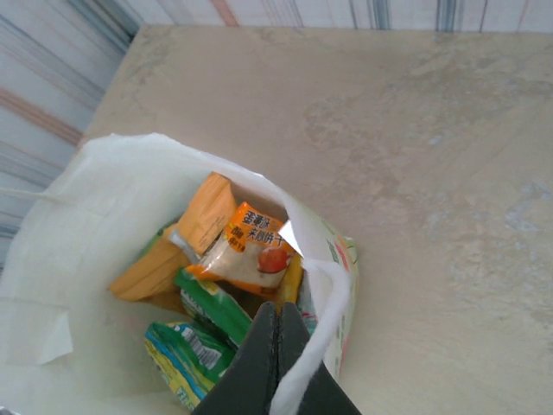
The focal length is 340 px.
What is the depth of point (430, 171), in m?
0.392
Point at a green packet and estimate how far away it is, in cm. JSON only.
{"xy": [191, 359], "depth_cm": 23.4}
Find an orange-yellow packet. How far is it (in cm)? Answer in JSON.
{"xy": [251, 257], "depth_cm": 29.4}
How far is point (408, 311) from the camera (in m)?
0.355
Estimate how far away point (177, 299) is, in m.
0.320
